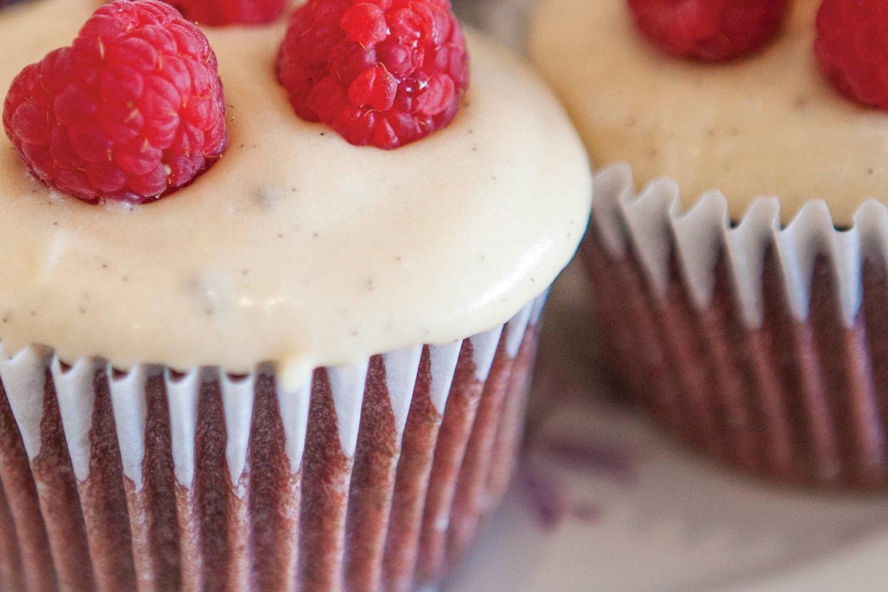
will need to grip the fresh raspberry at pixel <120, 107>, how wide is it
about 1.9 centimetres
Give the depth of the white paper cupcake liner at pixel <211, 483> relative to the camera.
about 20.2 centimetres
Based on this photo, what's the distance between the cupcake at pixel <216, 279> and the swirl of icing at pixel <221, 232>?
about 0.5 centimetres
